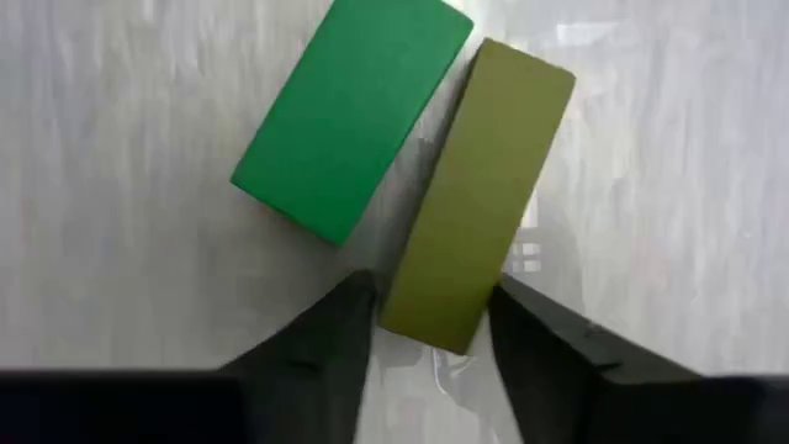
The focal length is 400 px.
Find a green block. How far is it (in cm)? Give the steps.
Pixel: (387, 42)
Endpoints: (294, 68), (407, 134)
Apparent span = sqrt((407 - 294)**2 + (134 - 68)**2) = 131 px
Real span ~ 2.6 cm
Depth = focal length * real span / apparent span = 400 * 2.6 / 131 = 7.9 cm
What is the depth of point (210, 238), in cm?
10.2
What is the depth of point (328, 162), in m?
0.084
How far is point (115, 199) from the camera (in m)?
0.100
